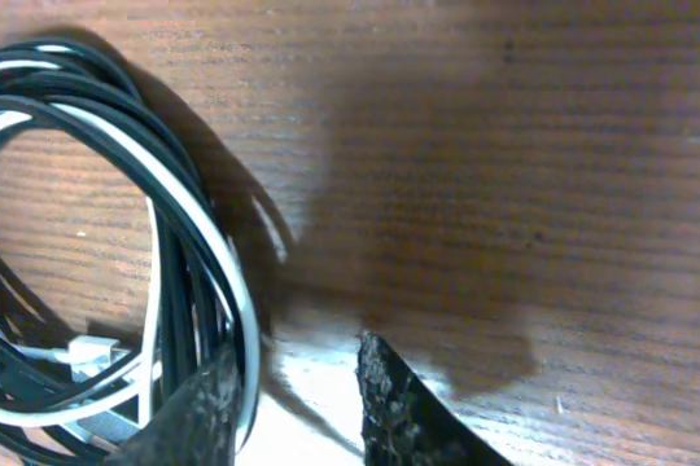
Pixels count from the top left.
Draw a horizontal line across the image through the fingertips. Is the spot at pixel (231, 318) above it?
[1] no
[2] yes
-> [2]
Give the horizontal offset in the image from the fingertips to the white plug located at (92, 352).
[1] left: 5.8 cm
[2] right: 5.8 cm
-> [1]
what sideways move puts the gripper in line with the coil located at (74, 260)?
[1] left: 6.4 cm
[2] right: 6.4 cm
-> [1]
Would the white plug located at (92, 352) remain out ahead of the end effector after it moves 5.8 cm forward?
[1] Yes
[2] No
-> [2]
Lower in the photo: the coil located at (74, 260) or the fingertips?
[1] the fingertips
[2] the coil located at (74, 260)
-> [1]
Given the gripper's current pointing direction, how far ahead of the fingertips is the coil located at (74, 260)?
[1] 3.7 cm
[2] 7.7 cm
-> [1]
